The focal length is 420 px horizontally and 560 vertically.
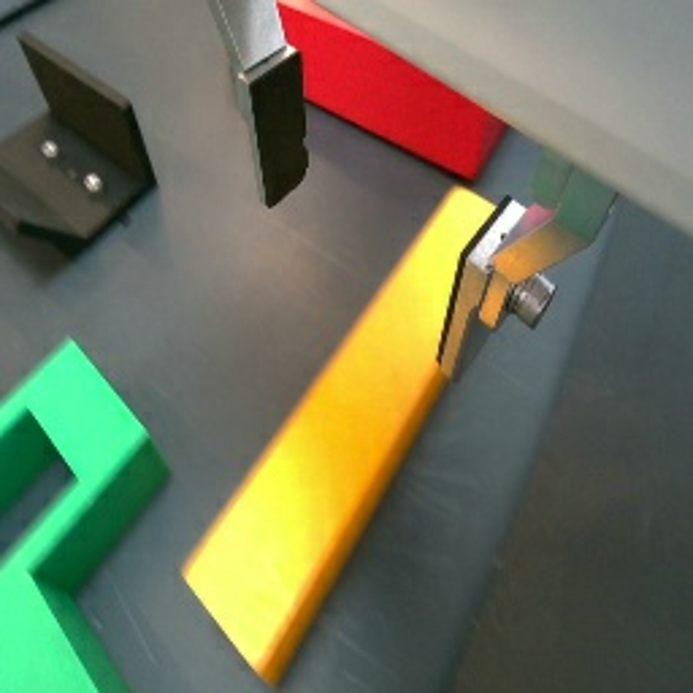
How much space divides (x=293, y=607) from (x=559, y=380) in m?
0.163

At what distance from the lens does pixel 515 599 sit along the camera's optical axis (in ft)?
0.521

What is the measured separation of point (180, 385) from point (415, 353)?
0.125 metres

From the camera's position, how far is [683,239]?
21.2 centimetres

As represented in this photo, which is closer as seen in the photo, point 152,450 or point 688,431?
point 688,431

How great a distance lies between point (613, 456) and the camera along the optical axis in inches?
6.55

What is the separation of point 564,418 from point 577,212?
5.14 inches

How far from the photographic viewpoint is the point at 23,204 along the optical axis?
0.826ft

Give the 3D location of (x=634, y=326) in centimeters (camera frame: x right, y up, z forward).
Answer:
(14.2, 0.7, 20.0)

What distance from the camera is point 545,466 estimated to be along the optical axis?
18.7 centimetres

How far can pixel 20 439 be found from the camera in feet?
0.618

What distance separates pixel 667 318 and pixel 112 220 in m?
0.317

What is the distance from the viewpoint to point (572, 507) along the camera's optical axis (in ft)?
0.541

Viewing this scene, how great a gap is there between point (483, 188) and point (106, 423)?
0.251 meters

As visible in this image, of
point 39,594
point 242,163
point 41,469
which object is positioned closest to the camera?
point 39,594

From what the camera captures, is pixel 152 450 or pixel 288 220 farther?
pixel 288 220

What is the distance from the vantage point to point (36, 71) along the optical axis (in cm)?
30.5

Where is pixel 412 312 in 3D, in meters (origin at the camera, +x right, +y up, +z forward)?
(0.034, 0.012, 0.197)

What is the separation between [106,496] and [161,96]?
10.67 inches

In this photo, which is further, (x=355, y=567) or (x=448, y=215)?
(x=448, y=215)

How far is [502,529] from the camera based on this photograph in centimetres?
18.9

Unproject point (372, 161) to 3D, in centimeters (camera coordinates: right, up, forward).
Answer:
(2.4, 10.0, 30.5)

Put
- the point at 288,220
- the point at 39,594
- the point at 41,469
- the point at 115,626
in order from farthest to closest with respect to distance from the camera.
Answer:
the point at 288,220 → the point at 41,469 → the point at 115,626 → the point at 39,594
